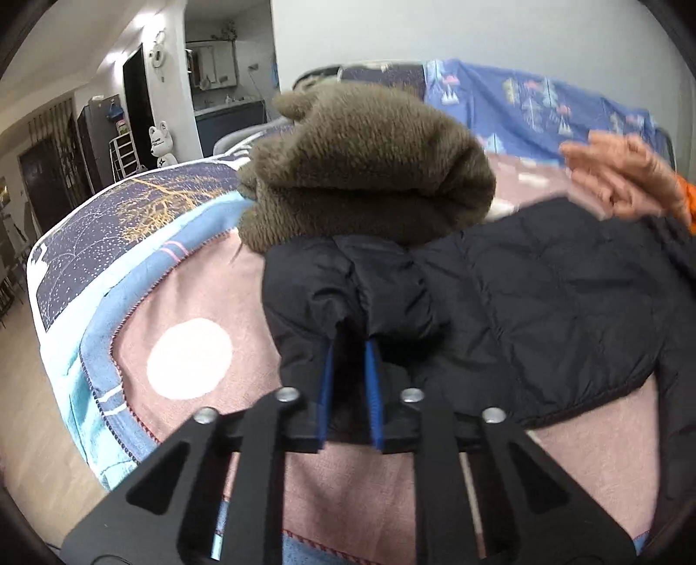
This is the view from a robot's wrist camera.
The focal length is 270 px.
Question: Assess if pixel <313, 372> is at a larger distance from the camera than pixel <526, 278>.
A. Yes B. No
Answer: B

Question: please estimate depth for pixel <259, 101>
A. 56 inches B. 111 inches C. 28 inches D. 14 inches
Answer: B

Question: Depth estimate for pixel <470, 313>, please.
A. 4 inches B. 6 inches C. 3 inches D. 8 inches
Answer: B

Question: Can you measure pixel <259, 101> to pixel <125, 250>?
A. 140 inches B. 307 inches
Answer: A

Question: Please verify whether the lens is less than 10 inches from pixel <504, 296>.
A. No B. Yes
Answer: B

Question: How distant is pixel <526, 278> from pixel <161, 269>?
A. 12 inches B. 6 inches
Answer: A

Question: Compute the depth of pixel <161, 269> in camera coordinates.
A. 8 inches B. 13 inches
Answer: A

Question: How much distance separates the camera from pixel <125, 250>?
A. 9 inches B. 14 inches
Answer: A

